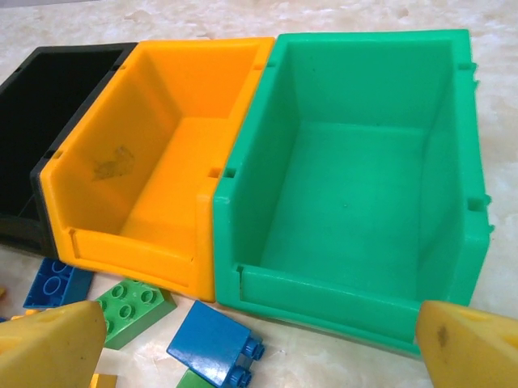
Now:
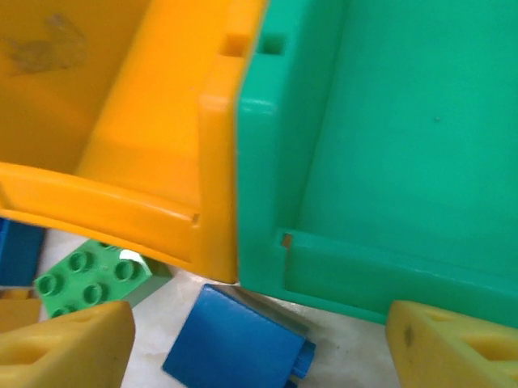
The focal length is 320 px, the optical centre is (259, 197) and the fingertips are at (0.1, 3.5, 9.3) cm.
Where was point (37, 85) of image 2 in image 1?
[105, 185]
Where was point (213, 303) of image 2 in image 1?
[200, 310]
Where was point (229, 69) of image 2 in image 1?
[211, 182]
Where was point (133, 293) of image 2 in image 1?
[151, 312]
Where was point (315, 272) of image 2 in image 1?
[255, 286]
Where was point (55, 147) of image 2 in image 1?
[109, 221]
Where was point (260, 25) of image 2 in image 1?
[225, 164]
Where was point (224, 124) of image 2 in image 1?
[209, 207]
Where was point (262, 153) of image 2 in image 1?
[226, 220]
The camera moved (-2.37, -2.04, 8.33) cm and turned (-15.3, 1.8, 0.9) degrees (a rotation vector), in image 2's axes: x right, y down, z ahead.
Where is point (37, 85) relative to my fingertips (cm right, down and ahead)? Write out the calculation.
Match in image 1: (105, 185)
Lens distortion: small
Without the rotation = (105, 185) rotated by (15.3, -1.8, -0.9) degrees = (84, 98)
Parallax in x = 84 - 37 = 47 px
Pixels from centre = 84 - 259 = -175 px
Depth = (focal length * move right - pixels from centre * move ahead) / parallax = (320 * (-2.37) - (-175) * 8.33) / 47 = (-758.4 - (-1457.75)) / 47 = 699.35 / 47 = 14.9 cm
Right of the camera ≈ -10.5 cm
Down from the camera ≈ -5.3 cm
Offset = (right, down, depth) - fingertips = (-10.5, -5.3, 14.9) - (0.1, 3.5, 9.3) = (-10.6, -8.8, 5.6) cm
Between the fingers? no
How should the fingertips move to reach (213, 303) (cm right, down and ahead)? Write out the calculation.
Match in image 1: (200, 310)
Lens distortion: small
Without the rotation = (200, 310) rotated by (15.3, -1.8, -0.9) degrees = (194, 222)
Parallax in y = 222 - 303 = -81 px
Pixels from centre = 222 - 197 = 25 px
Depth = (focal length * move down - pixels from centre * move ahead) / parallax = (320 * (-2.04) - 25 * 8.33) / (-81) = (-652.8 - 208.25) / (-81) = -861.05 / (-81) = 10.6 cm
Right of the camera = (x - centre x) * depth / focal length = (213 - 259) * 10.6 / 320 = -1.5 cm
Down from the camera = (y - centre y) * depth / focal length = (303 - 197) * 10.6 / 320 = 3.5 cm
Offset = (right, down, depth) - fingertips = (-1.5, 3.5, 10.6) - (0.1, 3.5, 9.3) = (-1.6, 0.0, 1.3) cm
Between the fingers? maybe
